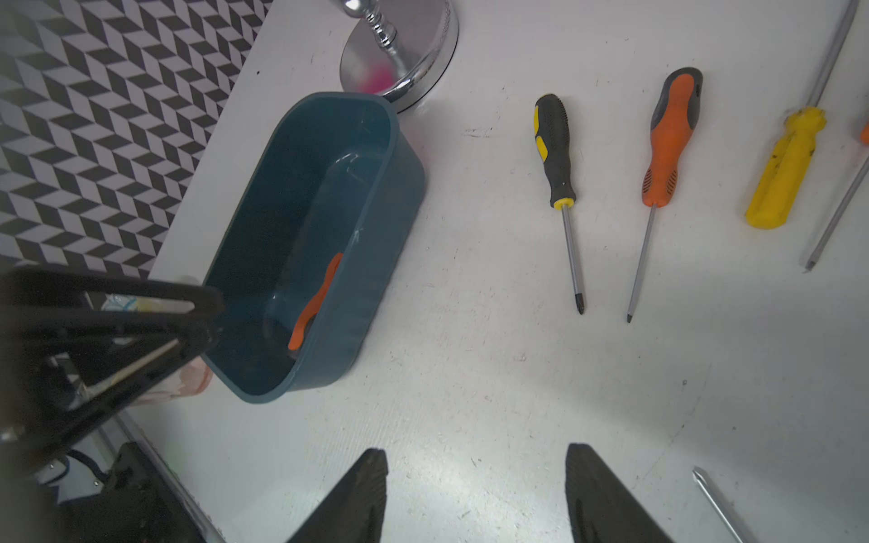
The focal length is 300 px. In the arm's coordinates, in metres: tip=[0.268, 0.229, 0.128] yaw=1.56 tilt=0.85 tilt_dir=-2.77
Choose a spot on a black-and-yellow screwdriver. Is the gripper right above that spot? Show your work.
Black-and-yellow screwdriver: at (550, 116)
Going straight down, the gripper lands at: (535, 421)
Error right in the image ≈ 0.031 m
Error up in the image ≈ 0.197 m
Image right, in the arm's axes = (cos(yaw), sin(yaw)) = (cos(1.56), sin(1.56)) = (0.011, 1.000)
Image up, in the arm's axes = (-sin(yaw), cos(yaw)) = (-1.000, 0.011)
Move = error right × image right + error up × image up = 0.031 × (0.011, 1.000) + 0.197 × (-1.000, 0.011) = (-0.197, 0.033) m
Target = tip + move = (0.268, 0.229) + (-0.197, 0.033) = (0.071, 0.262) m
Length of the move = √((-0.197)² + 0.033²) = 0.200 m
Lined up (within 0.02 m)? 0.200 ≥ 0.02, so no
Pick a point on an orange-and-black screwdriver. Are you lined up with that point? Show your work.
Orange-and-black screwdriver: at (677, 110)
Going straight down, the gripper lands at: (535, 421)
Error right in the image ≈ 0.104 m
Error up in the image ≈ 0.174 m
Image right, in the arm's axes = (cos(yaw), sin(yaw)) = (cos(1.56), sin(1.56)) = (0.011, 1.000)
Image up, in the arm's axes = (-sin(yaw), cos(yaw)) = (-1.000, 0.011)
Move = error right × image right + error up × image up = 0.104 × (0.011, 1.000) + 0.174 × (-1.000, 0.011) = (-0.173, 0.106) m
Target = tip + move = (0.268, 0.229) + (-0.173, 0.106) = (0.095, 0.335) m
Length of the move = √((-0.173)² + 0.106²) = 0.203 m
Lined up (within 0.02 m)? 0.203 ≥ 0.02, so no
